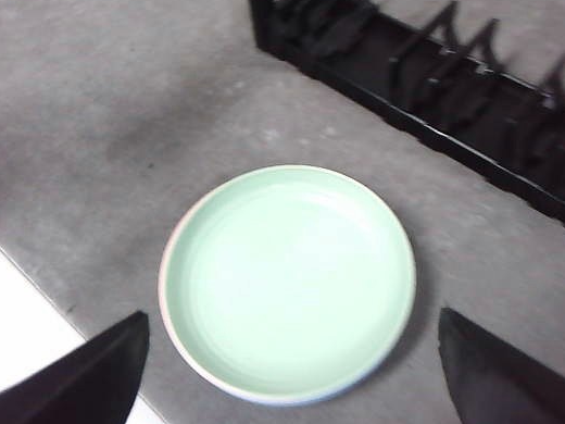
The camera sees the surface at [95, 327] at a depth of 426 millimetres.
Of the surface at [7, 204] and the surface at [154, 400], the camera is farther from the surface at [7, 204].
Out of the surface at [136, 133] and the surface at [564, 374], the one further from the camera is the surface at [136, 133].
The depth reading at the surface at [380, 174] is 477 millimetres.
